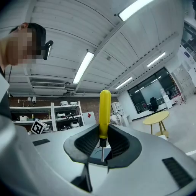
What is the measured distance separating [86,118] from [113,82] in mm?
2537

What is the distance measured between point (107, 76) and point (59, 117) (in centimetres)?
280.1

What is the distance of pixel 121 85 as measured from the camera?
330.7 cm

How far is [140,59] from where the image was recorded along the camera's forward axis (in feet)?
6.69

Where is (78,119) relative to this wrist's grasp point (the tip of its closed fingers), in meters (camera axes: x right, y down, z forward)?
(-0.955, 1.000, 2.536)

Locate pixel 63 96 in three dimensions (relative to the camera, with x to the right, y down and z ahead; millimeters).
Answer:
(-1715, -77, 2678)

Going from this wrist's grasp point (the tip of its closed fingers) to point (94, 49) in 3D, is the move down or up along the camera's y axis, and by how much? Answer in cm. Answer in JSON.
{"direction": "up", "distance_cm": 151.1}

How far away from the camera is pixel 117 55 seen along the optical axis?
70.93 inches

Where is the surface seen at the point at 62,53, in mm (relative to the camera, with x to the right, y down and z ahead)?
(-1042, -1250, 1260)

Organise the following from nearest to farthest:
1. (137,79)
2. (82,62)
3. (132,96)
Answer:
1. (82,62)
2. (137,79)
3. (132,96)

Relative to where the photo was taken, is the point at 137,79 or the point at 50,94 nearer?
the point at 50,94

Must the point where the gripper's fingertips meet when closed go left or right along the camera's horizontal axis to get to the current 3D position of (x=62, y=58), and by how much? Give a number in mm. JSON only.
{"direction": "left", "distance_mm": 1090}

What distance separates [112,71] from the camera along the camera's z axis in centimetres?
261.3

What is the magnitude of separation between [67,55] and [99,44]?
0.99 meters

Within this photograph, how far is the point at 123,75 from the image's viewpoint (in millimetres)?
2863

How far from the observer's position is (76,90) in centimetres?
284.5

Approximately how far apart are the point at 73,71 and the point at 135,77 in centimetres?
427.9

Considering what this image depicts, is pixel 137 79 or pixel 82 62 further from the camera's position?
pixel 137 79

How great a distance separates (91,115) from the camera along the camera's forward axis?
8.203 ft

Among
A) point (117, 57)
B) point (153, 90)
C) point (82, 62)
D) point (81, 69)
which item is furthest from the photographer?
point (153, 90)

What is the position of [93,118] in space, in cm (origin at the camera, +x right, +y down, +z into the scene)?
(-20.1, 88.4, 248.7)

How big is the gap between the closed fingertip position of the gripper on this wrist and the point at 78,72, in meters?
1.83

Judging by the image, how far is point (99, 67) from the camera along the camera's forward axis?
2182 millimetres

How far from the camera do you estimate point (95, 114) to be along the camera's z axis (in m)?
3.38

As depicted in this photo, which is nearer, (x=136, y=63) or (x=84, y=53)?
(x=84, y=53)

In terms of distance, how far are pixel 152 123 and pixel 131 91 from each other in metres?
4.50

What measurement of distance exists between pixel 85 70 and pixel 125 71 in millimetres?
2182
